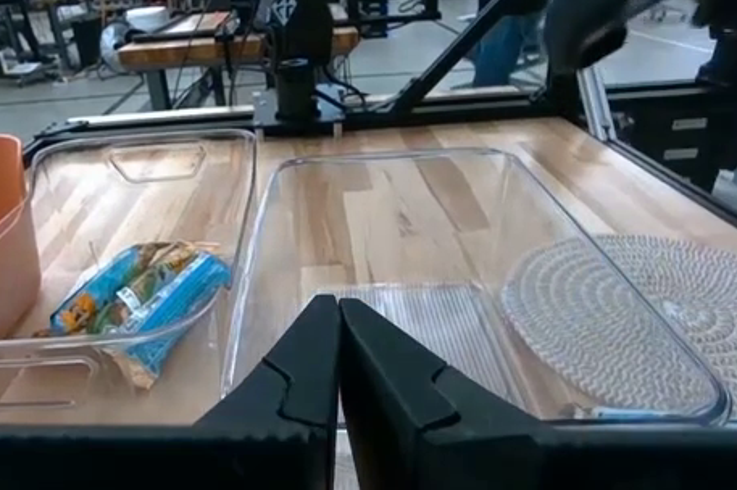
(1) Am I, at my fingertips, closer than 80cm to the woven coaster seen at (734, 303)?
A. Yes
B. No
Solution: A
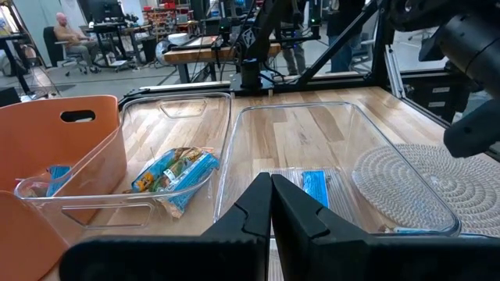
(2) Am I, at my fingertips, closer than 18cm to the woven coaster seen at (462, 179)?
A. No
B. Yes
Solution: A
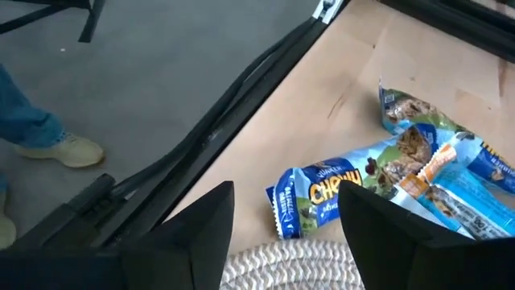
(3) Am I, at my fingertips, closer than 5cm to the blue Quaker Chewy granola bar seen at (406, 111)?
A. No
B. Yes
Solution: A
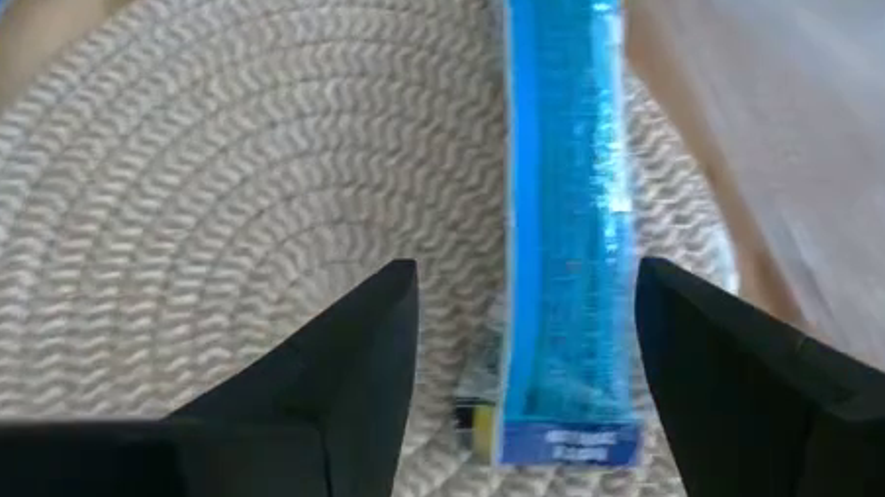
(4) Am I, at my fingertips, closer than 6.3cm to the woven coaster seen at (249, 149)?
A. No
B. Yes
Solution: A
